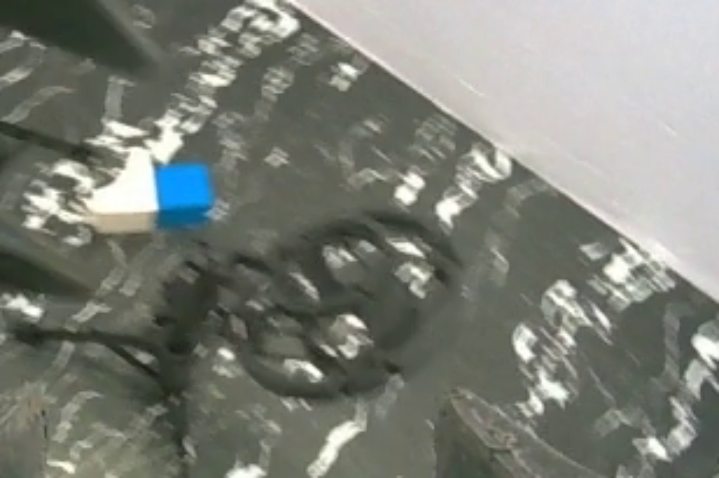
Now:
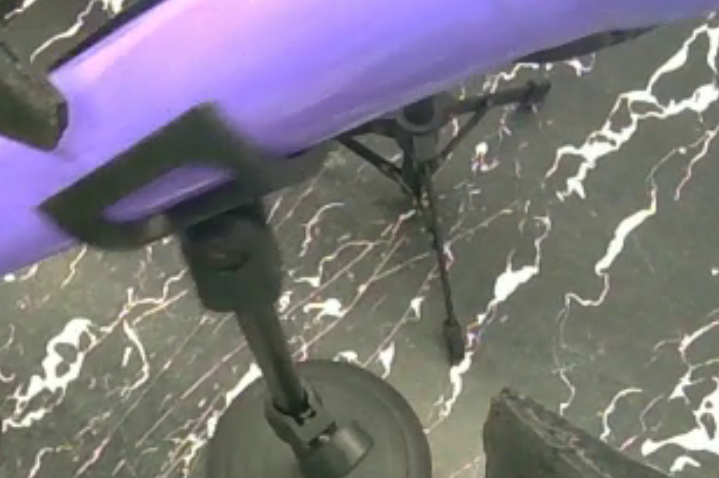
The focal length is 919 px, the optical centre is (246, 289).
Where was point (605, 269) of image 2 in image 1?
[321, 476]
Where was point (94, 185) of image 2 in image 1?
moved
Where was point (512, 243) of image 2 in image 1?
[243, 444]
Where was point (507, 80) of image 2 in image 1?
[253, 294]
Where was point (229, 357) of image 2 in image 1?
out of view
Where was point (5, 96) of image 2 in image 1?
moved
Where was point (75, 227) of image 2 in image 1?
moved
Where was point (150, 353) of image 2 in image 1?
out of view
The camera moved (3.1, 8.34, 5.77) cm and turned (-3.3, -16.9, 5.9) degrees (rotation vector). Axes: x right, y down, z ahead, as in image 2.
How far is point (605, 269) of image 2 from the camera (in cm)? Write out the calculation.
Same point in image 1: (321, 476)
Lens distortion: small
Corrected for the turn = (321, 476) rotated by (3.3, 16.9, -5.9) degrees = (625, 409)
Disparity in y = 409 − 269 = 140 px
Pixels from centre = 409 − 289 = 120 px
Depth = (focal length × move down − pixels from centre × move ahead) ÷ disparity = (919 × 8.34 − 120 × 5.77) ÷ 140 = (7664.46 − 692.4) ÷ 140 = 6972.06 ÷ 140 = 49.8 cm
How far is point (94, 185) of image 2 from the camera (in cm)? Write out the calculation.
Same point in image 1: it moved, so can't triangulate
Depth by eye ≈ 16.1 cm
